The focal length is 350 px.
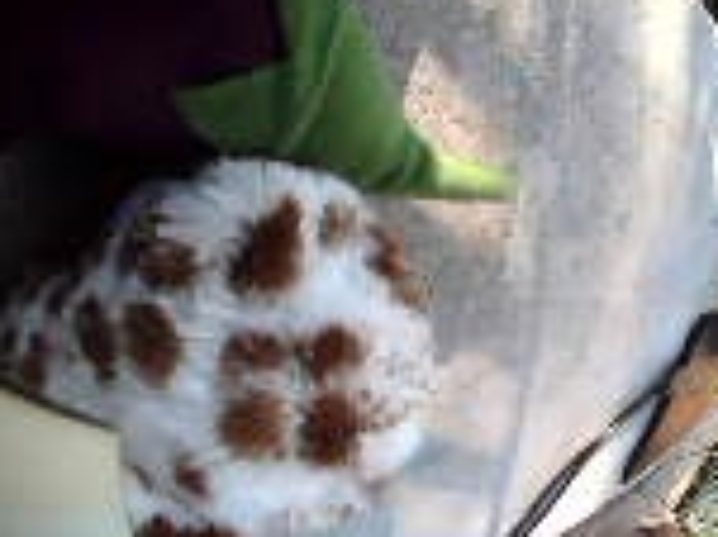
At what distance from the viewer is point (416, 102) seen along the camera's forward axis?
125 millimetres

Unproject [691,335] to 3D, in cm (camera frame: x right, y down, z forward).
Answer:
(33.7, 9.3, 27.2)

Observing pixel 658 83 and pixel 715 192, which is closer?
pixel 658 83

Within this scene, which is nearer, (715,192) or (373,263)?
(373,263)

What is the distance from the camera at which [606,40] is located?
0.435ft

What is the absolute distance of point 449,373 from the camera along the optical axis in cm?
17.6

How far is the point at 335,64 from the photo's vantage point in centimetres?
6.9

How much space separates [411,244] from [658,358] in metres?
0.289

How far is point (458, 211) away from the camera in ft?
0.479

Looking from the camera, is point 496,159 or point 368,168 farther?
point 496,159

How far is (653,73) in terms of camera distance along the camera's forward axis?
147 mm

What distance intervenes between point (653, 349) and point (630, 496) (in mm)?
2554

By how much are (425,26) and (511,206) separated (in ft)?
0.289

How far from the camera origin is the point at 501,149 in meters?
0.141

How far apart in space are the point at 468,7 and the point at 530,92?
48mm

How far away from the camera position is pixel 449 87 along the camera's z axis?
12.6cm

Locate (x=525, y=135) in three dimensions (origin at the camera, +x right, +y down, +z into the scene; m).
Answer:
(0.072, -0.059, 0.141)

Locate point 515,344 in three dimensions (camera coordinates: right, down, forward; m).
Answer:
(0.081, 0.044, 0.183)

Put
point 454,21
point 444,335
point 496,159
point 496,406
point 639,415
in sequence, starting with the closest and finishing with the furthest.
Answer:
point 454,21 → point 496,159 → point 444,335 → point 496,406 → point 639,415

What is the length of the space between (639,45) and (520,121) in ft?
0.363

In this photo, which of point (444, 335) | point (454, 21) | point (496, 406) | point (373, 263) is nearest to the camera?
point (373, 263)

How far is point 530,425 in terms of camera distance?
0.711 feet

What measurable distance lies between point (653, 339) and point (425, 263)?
245 mm
